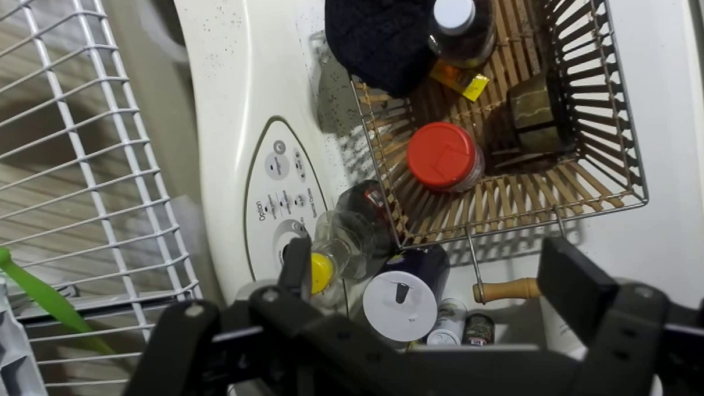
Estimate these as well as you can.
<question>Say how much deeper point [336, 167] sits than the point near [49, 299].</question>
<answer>Point [336, 167] is 24.8 centimeters farther back.</answer>
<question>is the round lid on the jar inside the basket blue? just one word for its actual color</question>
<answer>red</answer>
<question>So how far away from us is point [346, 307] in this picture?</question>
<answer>61.1 centimeters from the camera.</answer>
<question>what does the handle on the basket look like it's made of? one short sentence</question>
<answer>the grip looks like it's made of wood.</answer>
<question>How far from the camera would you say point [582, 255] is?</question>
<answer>It's 14.1 centimeters away.</answer>
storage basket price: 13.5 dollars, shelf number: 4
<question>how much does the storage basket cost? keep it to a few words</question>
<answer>13.5 dollars</answer>
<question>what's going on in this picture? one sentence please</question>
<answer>a dark gripper is reaching over the top of a white appliance with a control panel, where there are some bottles, containers and a slatted basket with a few items in it.</answer>
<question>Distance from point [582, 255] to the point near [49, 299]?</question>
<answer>roughly 41.7 centimeters</answer>
